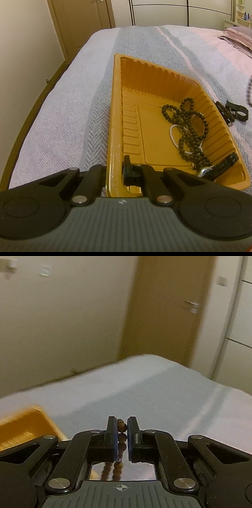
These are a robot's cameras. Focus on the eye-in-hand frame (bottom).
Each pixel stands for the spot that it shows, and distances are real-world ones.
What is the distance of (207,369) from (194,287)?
88.4 centimetres

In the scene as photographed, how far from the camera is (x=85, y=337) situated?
2118 millimetres

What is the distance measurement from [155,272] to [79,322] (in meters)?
1.076

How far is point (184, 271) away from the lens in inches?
80.75

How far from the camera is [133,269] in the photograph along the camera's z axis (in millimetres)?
2280

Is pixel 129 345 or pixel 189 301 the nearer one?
pixel 189 301

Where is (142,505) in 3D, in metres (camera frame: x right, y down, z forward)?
(0.005, 0.033, 0.051)

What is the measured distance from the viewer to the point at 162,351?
2.408m

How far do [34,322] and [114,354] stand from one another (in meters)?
1.288

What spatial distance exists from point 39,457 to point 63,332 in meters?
1.921

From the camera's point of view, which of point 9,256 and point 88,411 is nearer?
point 88,411

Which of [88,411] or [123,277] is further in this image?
[123,277]

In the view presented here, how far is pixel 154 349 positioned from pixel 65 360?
3.362 ft

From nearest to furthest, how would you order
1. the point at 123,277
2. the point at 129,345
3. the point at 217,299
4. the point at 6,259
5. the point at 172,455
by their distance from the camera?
the point at 172,455 → the point at 6,259 → the point at 217,299 → the point at 123,277 → the point at 129,345

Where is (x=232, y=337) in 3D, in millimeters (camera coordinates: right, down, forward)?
(1110, -458, 2009)

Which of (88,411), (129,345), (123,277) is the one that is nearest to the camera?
(88,411)

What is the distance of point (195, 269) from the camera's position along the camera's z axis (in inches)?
78.25

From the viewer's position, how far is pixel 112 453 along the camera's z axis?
9.2 centimetres

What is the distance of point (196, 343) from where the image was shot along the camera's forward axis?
2.188 meters

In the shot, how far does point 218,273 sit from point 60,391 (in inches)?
78.72

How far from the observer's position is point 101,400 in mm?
845

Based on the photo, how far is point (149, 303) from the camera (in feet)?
7.730

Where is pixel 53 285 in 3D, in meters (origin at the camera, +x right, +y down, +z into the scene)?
(-0.585, -0.771, 1.533)
